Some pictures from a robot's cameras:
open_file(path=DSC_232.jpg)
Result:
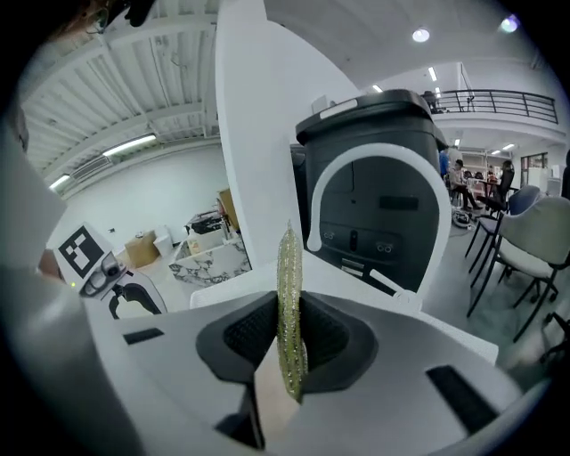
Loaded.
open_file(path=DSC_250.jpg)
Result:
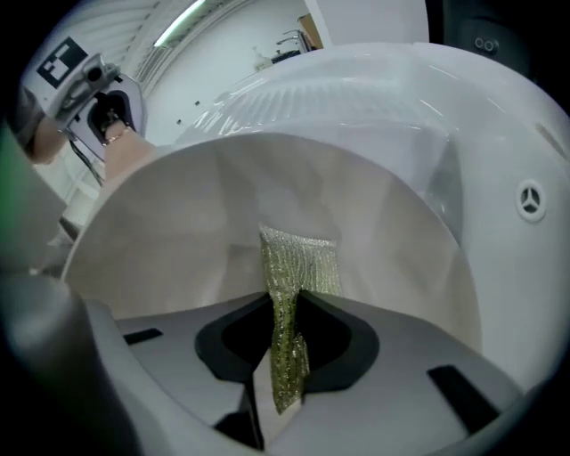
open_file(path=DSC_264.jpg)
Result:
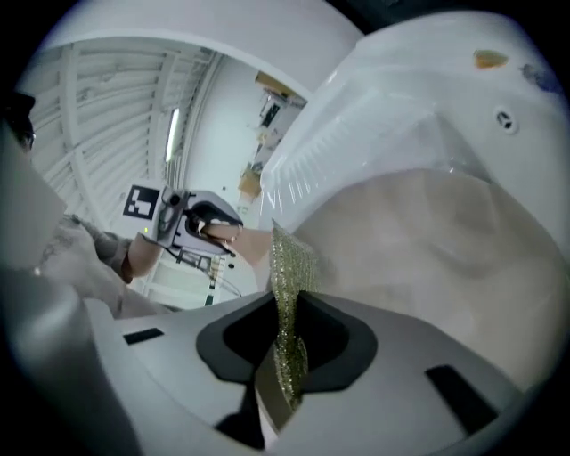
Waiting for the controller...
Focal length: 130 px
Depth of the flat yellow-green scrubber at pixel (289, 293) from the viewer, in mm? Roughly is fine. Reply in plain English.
92 millimetres.
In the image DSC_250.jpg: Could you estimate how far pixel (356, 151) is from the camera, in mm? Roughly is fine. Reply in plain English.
Around 107 millimetres.
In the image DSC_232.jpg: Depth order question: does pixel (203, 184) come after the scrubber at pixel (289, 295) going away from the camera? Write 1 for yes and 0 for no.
1
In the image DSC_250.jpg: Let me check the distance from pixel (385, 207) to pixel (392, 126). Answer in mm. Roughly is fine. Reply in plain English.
About 76 millimetres apart.
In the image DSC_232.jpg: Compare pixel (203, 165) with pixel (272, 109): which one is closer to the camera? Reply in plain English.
Closer: pixel (272, 109)
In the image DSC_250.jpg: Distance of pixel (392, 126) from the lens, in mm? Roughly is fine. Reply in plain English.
About 87 millimetres from the camera.
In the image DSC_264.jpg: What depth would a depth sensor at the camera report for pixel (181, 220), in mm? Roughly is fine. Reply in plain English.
Depth: 193 millimetres.
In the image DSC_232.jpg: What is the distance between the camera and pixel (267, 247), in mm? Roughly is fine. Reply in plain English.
Around 546 millimetres.
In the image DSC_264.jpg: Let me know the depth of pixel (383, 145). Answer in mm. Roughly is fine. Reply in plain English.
Roughly 143 millimetres.
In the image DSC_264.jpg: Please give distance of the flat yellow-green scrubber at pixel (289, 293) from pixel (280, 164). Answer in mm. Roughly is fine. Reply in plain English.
Approximately 333 millimetres.
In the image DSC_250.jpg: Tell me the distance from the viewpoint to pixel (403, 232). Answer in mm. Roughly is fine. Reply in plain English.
Pixel (403, 232) sits about 107 millimetres away.
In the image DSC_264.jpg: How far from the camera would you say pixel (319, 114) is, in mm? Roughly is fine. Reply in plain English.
Somewhere near 246 millimetres.
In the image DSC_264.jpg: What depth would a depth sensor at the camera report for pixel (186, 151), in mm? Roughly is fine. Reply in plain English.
Its depth is about 3090 millimetres.
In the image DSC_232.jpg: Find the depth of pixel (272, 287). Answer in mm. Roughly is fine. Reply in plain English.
About 451 millimetres.
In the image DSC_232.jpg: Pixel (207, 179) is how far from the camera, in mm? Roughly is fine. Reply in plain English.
The depth is 3191 millimetres.
